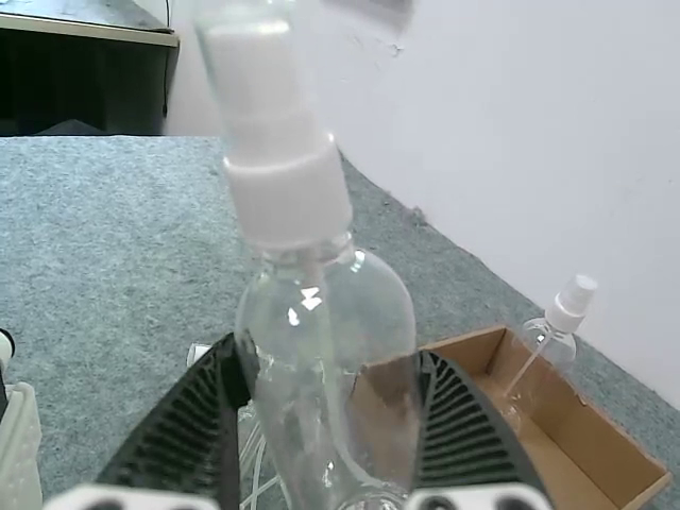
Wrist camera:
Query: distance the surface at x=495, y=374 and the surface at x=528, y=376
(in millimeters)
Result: 33 mm or so.
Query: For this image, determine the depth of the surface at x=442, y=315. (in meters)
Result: I'd estimate 0.490 m.
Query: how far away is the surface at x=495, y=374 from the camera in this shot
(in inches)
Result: I'd estimate 16.5 in.
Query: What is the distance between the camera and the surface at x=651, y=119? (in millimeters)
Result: Estimated at 438 mm.
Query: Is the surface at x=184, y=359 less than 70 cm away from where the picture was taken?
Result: Yes
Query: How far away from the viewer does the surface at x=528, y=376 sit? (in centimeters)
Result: Approximately 39.1 cm.
